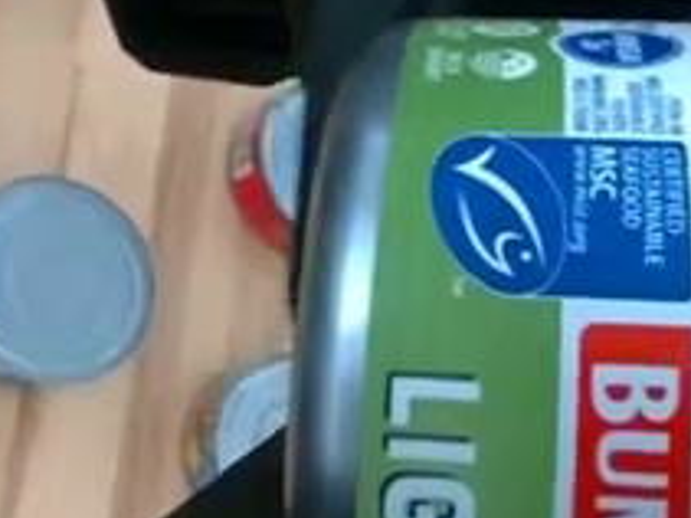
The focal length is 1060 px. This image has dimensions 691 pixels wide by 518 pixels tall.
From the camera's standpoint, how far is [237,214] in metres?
0.533

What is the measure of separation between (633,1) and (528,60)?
90mm

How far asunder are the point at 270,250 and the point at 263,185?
0.041 meters

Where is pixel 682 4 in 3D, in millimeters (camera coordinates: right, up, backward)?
(52, 39, -162)

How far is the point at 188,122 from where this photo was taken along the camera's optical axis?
52.7cm

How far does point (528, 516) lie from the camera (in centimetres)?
7.0

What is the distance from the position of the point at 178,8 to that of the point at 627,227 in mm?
145

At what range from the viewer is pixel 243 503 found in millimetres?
83

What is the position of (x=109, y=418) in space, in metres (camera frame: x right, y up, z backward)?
(-0.103, -0.070, -0.467)

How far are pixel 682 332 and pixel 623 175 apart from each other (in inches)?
0.49

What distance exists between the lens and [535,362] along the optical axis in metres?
0.071

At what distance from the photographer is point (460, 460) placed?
2.79 inches

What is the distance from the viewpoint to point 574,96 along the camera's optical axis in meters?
0.081

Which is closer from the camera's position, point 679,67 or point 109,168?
point 679,67

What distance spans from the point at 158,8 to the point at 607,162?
141 mm

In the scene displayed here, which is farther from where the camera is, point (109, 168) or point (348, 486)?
point (109, 168)

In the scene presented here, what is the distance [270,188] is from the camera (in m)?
0.513

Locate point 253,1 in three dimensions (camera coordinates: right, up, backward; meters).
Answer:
(-0.017, 0.049, -0.205)

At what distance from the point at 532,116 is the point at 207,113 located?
18.38 inches

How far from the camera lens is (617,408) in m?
0.070
